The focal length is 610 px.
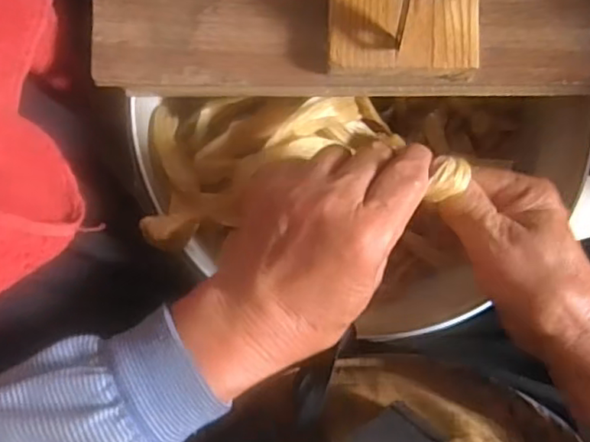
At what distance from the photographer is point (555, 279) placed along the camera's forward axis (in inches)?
11.28

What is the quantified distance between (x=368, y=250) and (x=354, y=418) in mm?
100

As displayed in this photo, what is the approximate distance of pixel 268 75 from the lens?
370 millimetres

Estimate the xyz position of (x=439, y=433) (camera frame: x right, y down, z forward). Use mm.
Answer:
(70, 103, 306)

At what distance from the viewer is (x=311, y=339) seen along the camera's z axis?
0.971 ft

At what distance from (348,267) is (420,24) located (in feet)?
0.54

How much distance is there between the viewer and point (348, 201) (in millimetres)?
277

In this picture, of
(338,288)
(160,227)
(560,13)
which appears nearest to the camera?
(338,288)

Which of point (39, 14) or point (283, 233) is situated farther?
point (39, 14)

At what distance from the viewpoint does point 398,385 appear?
340 mm

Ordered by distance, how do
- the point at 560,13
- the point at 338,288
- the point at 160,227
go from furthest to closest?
the point at 560,13 → the point at 160,227 → the point at 338,288

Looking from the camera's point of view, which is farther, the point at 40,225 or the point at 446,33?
the point at 446,33

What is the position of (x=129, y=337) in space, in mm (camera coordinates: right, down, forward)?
(-78, 54, 294)

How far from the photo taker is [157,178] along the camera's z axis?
0.41m

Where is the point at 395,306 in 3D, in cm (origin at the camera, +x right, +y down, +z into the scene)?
(7.6, 6.4, 46.8)

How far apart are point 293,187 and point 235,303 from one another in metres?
0.06

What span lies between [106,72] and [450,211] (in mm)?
216

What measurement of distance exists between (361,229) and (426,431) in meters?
0.11

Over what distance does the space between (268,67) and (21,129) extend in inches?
5.69

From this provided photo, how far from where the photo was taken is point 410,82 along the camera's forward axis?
0.37 m

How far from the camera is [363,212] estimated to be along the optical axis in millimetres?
276

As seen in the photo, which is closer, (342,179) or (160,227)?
(342,179)

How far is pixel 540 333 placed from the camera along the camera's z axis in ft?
0.96
